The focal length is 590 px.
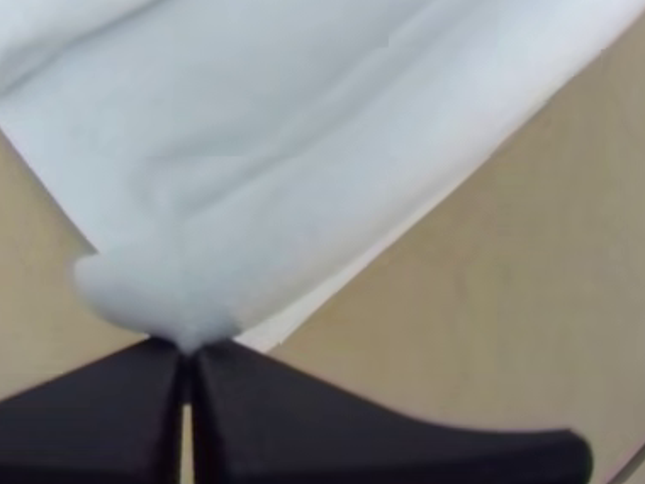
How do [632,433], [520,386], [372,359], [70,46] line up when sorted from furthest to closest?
[632,433] > [520,386] > [372,359] > [70,46]

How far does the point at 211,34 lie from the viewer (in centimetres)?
22.5

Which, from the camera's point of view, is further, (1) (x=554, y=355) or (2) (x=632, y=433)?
(2) (x=632, y=433)

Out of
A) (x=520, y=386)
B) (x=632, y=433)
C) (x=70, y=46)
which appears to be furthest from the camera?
(x=632, y=433)

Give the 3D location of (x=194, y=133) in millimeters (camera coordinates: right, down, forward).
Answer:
(-50, -43, 226)

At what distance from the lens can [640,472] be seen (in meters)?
0.401

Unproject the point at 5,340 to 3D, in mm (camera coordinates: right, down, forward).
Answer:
(-128, 43, 213)

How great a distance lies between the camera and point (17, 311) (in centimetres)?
21.4

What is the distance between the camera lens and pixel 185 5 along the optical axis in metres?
0.221

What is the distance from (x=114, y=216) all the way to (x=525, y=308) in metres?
0.222

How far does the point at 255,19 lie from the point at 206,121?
47 mm

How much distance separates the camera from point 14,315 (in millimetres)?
213

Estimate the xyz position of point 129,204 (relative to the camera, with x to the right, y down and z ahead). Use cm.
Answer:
(-7.6, -1.5, 22.4)

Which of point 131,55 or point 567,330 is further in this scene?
point 567,330

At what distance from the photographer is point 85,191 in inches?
8.55

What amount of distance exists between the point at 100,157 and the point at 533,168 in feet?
0.722

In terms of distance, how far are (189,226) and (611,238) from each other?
0.853 ft

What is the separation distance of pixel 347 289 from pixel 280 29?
0.118 m

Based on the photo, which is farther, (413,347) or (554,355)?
(554,355)

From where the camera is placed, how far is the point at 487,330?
305 mm

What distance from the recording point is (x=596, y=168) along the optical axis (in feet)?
1.061

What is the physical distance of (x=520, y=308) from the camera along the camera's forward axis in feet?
1.024

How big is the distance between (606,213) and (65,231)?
0.990 ft
